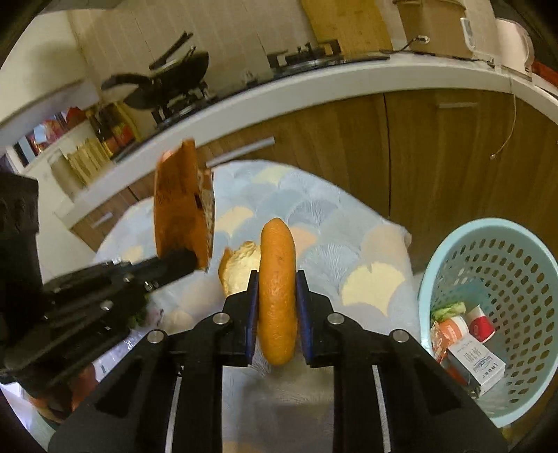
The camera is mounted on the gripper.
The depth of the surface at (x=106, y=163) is 0.643 m.
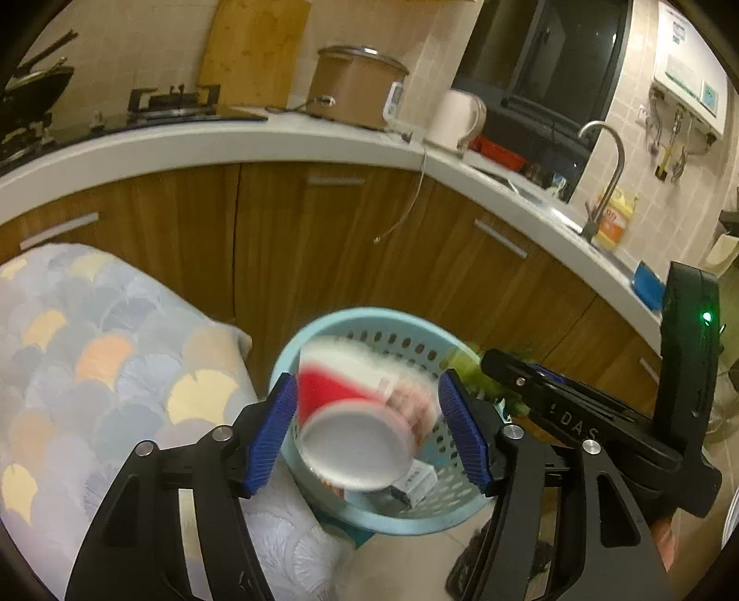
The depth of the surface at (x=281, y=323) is 0.694 m.
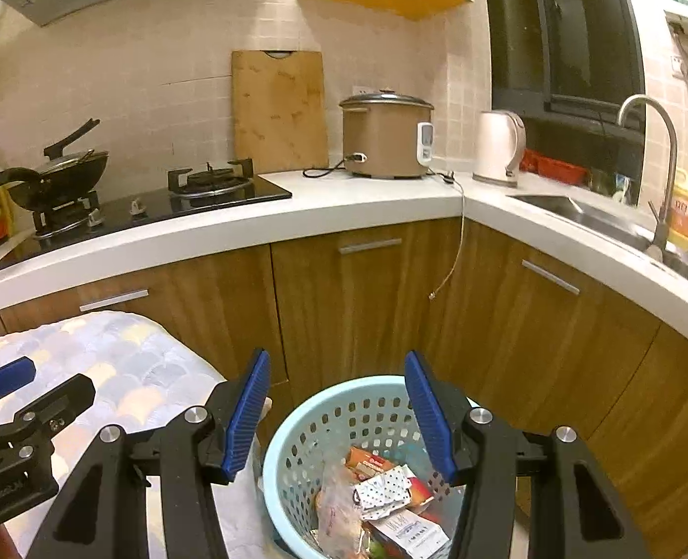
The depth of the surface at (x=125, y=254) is 0.394 m.
